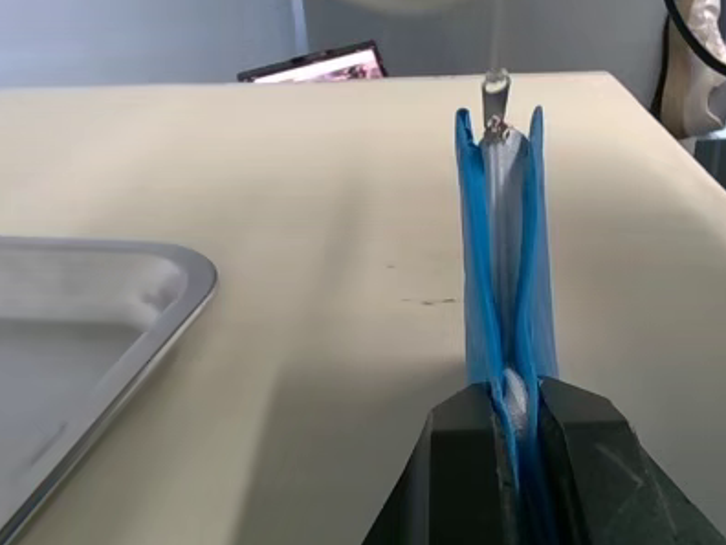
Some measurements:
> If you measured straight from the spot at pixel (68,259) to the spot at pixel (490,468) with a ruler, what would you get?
0.283 metres
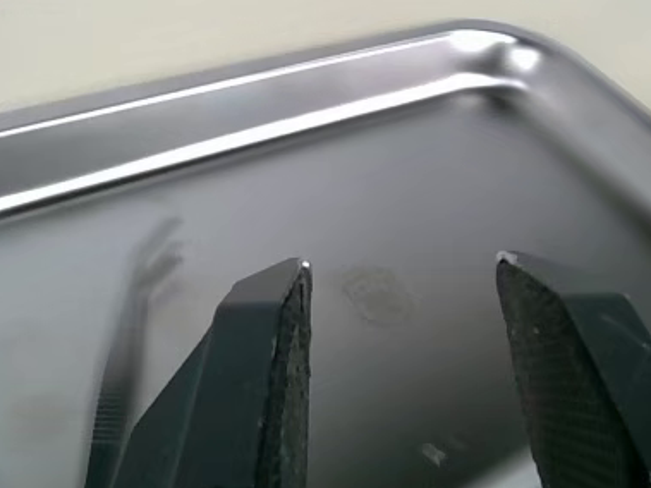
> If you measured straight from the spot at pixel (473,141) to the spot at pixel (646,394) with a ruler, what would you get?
0.254 metres
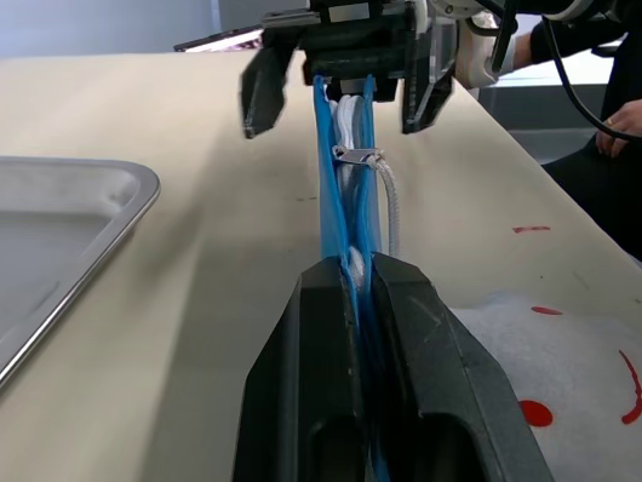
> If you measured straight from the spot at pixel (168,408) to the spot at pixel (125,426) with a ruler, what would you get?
0.015 metres
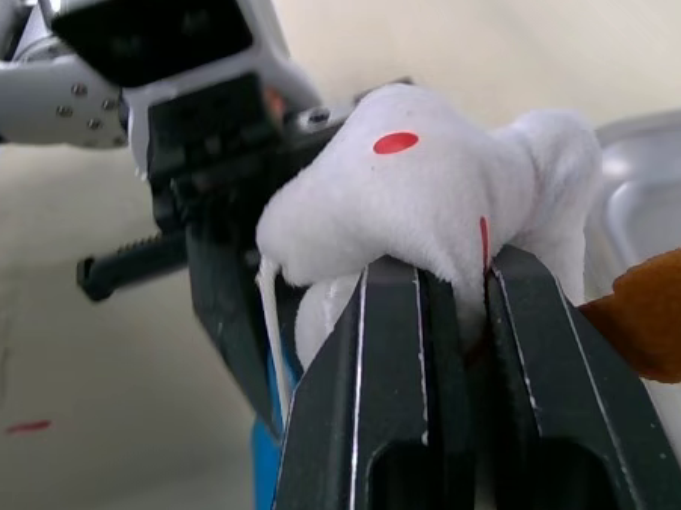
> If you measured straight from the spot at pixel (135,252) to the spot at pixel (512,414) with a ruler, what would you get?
0.147 metres
